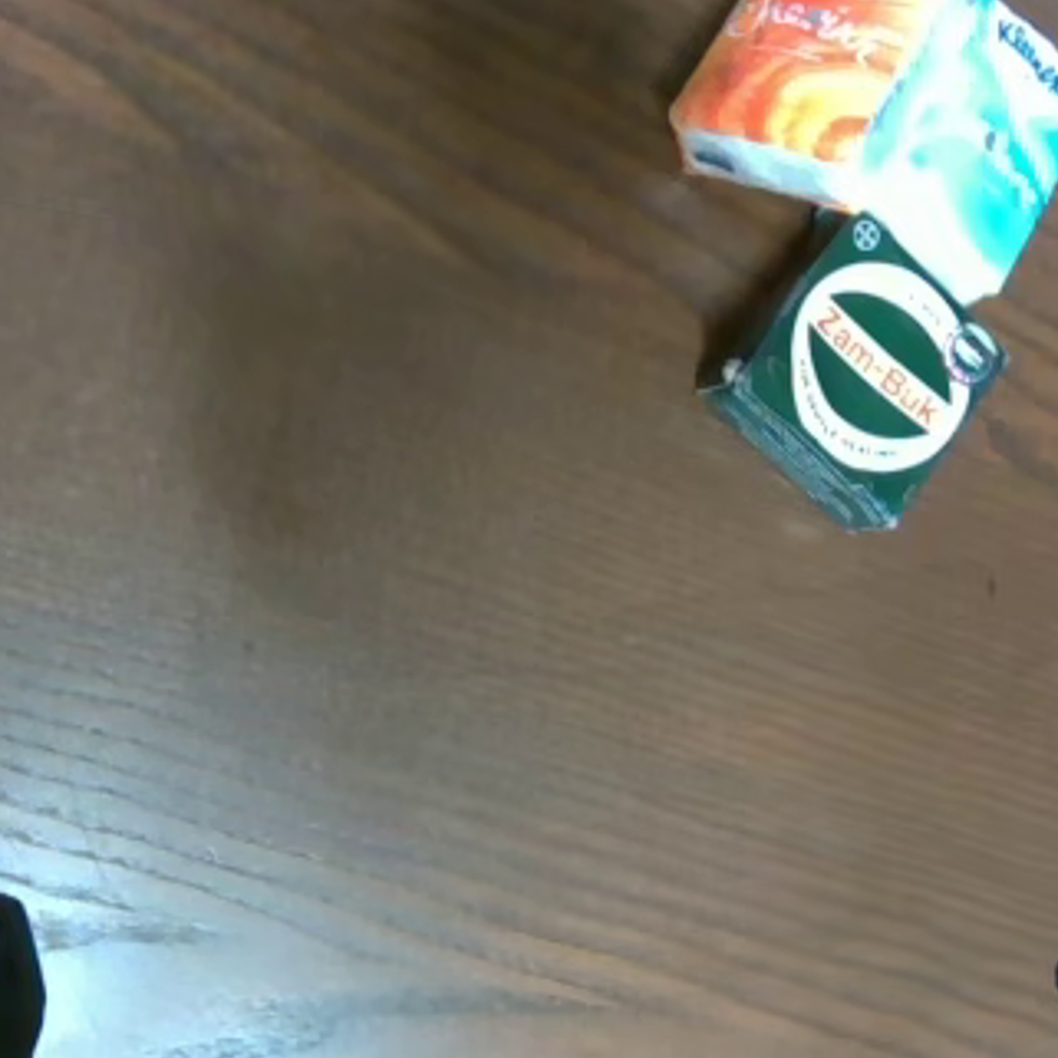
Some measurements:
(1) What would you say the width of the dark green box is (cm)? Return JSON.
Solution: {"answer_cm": 6}
